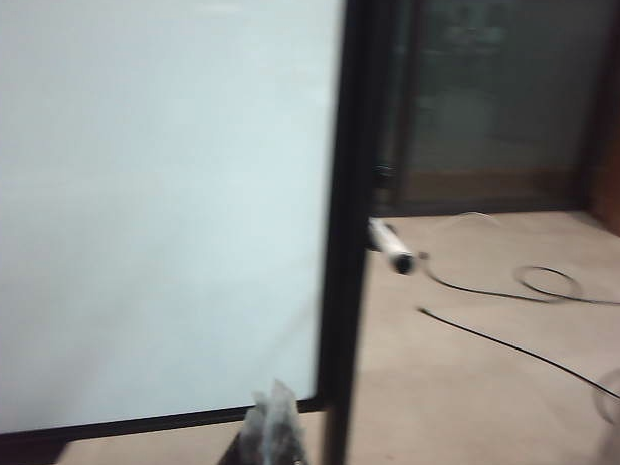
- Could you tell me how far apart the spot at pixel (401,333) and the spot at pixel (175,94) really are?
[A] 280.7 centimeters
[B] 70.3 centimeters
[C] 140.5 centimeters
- [C] 140.5 centimeters
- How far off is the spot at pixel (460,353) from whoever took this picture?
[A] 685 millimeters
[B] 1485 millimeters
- [B] 1485 millimeters
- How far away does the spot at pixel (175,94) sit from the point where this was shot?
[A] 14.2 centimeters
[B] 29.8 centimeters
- [B] 29.8 centimeters
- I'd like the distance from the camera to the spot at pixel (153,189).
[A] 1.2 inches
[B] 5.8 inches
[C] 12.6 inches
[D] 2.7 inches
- [C] 12.6 inches
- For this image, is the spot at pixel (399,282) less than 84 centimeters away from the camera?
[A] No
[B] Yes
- [A] No
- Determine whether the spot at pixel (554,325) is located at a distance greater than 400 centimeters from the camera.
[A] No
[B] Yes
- [A] No
